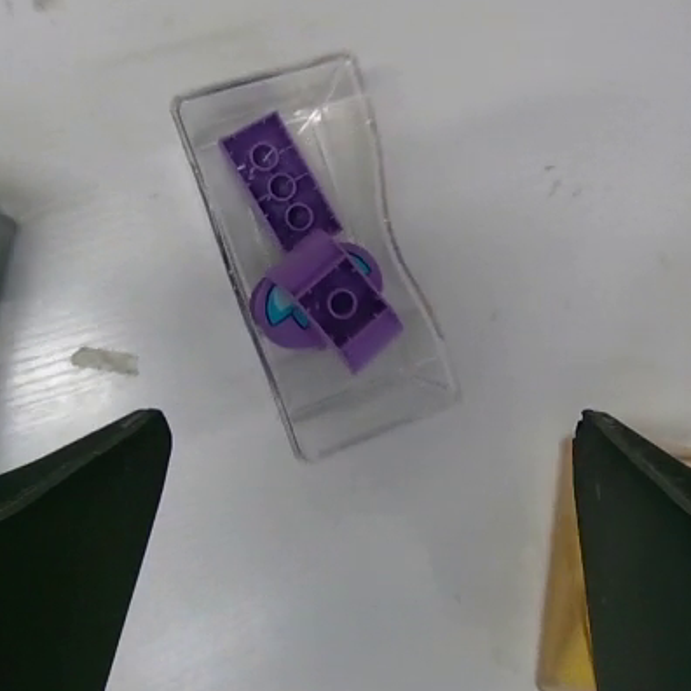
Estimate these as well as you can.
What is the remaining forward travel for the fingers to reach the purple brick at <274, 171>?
19.0 cm
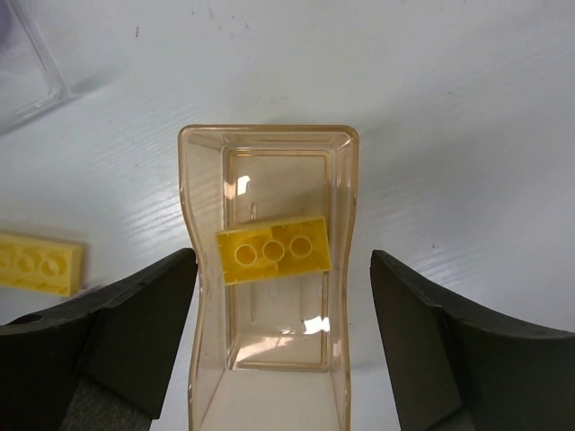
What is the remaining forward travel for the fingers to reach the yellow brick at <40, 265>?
3.5 cm
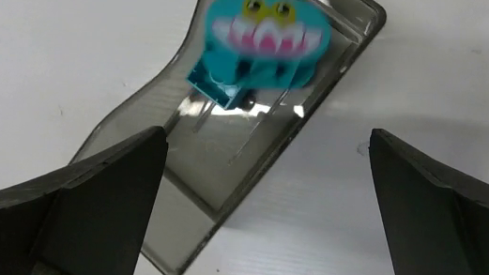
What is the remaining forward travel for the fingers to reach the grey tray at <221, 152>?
3.9 cm
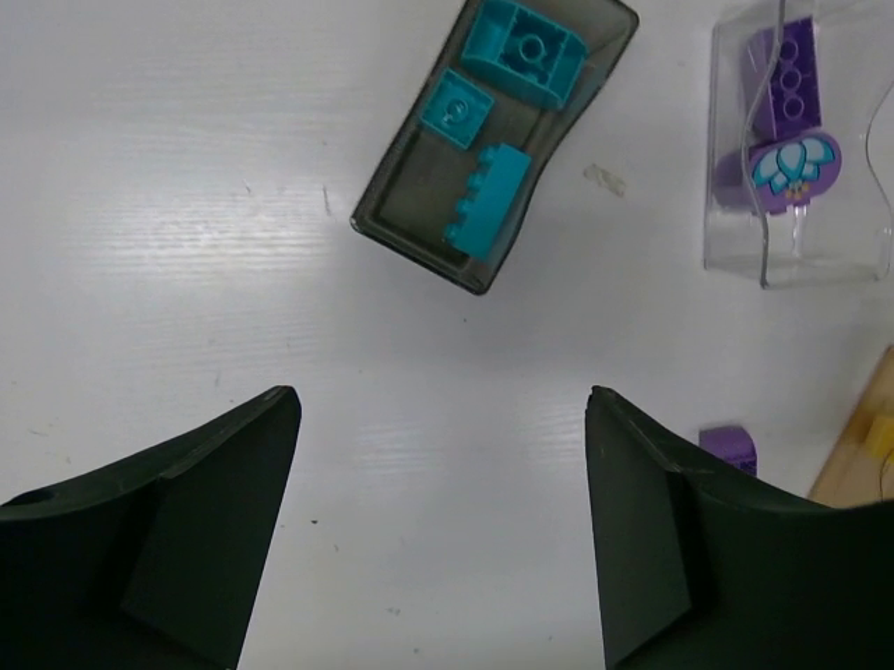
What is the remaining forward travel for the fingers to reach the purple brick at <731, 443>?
10.7 cm
